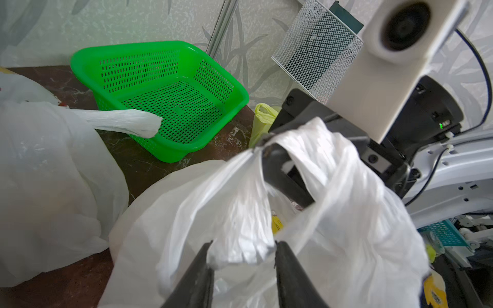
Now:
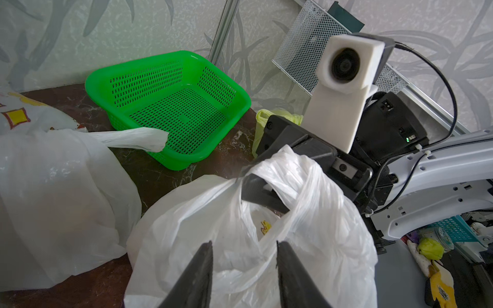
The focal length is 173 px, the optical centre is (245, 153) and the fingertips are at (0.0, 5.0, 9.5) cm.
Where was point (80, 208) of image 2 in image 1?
[56, 192]
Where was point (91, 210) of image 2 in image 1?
[70, 196]
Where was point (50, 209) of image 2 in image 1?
[18, 190]
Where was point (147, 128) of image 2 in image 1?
[137, 111]
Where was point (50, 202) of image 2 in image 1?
[18, 183]
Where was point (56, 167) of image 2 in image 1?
[28, 142]
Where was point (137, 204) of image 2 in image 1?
[124, 194]
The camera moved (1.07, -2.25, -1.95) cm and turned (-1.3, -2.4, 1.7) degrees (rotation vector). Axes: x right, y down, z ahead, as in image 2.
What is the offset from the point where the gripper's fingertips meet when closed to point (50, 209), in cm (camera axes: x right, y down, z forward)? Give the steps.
Same point in image 1: (18, 190)
Lens distortion: small, but non-square pixels can throw off triangulation
Depth ≈ 19.3 cm
Right of the camera ≈ -21.9 cm
Down from the camera ≈ 5.9 cm
From the fingertips = (right, down, depth) - fingertips = (-21.9, 5.9, 19.3) - (0.0, 5.0, 9.5) = (-21.9, 0.9, 9.8) cm
Between the fingers? no
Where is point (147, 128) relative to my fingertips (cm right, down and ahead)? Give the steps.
Same point in image 1: (137, 111)
Lens distortion: small
Without the rotation = (137, 111) rotated by (1.3, 2.4, -1.7) degrees = (145, 111)
Parallax in y = 111 - 128 = -17 px
Pixels from centre = 111 - 153 = -42 px
Depth = (focal length · move down - pixels from centre · move ahead) / parallax = (173 · (-2.25) - (-42) · (-1.95)) / (-17) = (-389.25 - 81.9) / (-17) = -471.15 / (-17) = 27.7 cm
Right of the camera ≈ -15.8 cm
Down from the camera ≈ -3.7 cm
From the fingertips = (right, down, depth) - fingertips = (-15.8, -3.7, 27.7) - (0.0, 5.0, 9.5) = (-15.8, -8.7, 18.2) cm
Between the fingers? no
